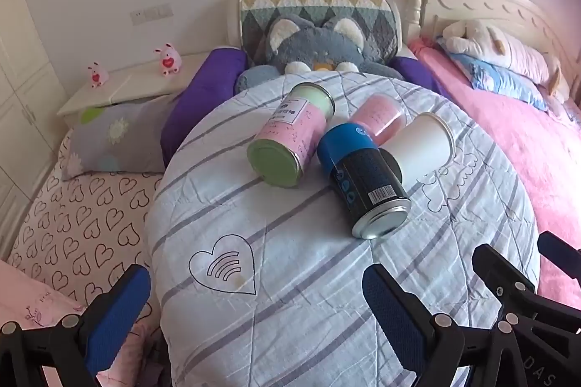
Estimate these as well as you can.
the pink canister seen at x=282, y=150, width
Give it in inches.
The pink canister seen at x=282, y=150: about 2.3 in.
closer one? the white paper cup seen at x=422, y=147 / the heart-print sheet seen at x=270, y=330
The heart-print sheet is closer to the camera.
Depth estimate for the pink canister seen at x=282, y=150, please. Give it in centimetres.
25.0 cm.
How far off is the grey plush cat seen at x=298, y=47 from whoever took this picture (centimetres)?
Around 82.2 cm.
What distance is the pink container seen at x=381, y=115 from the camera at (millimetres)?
That's 278 mm.
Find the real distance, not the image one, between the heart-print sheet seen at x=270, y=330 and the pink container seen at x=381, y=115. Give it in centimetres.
Straight line: 26.9 cm.
